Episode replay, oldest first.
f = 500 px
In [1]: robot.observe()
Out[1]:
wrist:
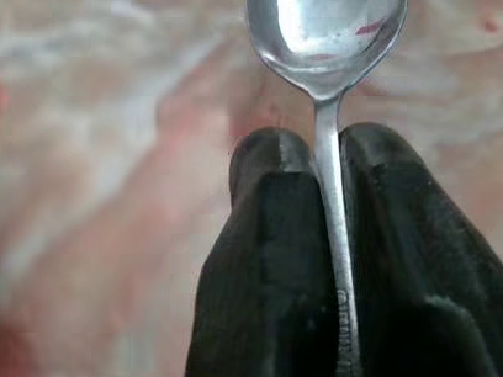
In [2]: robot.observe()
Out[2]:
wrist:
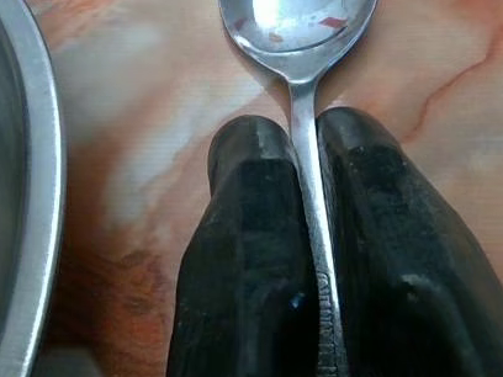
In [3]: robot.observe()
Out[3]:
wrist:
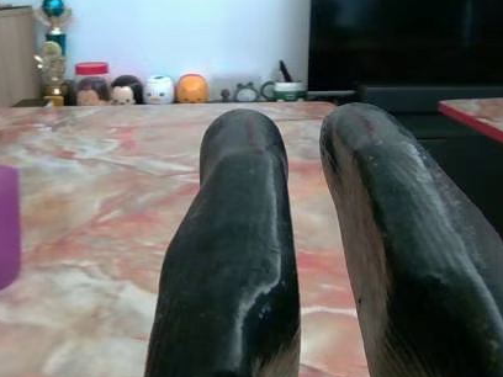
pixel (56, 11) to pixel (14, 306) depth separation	1.118m
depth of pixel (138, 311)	0.344m
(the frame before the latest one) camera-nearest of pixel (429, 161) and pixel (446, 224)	pixel (446, 224)
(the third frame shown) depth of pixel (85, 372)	0.292m
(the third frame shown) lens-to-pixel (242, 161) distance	0.077m
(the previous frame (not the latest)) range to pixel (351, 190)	0.072m
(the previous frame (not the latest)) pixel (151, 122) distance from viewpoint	0.111m
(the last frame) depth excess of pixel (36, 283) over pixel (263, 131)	0.288m
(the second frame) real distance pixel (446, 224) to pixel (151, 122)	0.070m
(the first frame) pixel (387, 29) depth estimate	0.116m
